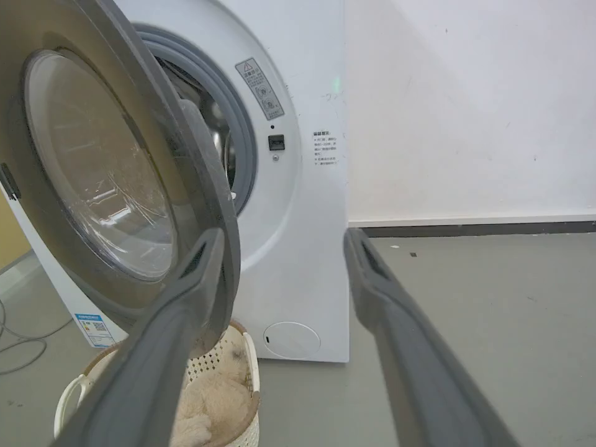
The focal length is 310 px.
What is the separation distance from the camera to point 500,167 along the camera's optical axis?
36.01 inches

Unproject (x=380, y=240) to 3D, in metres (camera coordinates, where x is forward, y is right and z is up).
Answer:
(1.048, 0.277, -0.058)

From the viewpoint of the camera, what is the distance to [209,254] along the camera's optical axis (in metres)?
0.098

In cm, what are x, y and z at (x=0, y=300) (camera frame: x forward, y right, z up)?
(94.1, -101.8, -26.4)

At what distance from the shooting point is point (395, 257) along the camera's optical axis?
3.136ft

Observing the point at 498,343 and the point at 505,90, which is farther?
the point at 505,90

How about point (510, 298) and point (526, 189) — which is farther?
point (526, 189)

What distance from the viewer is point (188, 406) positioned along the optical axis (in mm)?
443

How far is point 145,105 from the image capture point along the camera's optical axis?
197 mm

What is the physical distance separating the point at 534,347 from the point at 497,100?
619mm

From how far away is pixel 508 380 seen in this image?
1.958 ft

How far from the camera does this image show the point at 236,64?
387 millimetres

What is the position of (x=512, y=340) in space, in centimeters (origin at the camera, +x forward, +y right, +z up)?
(67.5, 46.4, -25.4)

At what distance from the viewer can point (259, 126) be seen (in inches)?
16.69

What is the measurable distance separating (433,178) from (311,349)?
63.7 cm

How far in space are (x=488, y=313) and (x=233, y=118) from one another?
28.71 inches

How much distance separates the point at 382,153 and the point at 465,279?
422mm

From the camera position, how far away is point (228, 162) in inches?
18.38

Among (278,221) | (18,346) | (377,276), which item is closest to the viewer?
(377,276)

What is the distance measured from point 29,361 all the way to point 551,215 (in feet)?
5.058

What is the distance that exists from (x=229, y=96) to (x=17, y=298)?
3.607ft

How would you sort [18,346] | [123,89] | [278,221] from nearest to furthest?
[123,89], [278,221], [18,346]

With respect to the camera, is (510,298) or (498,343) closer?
(498,343)
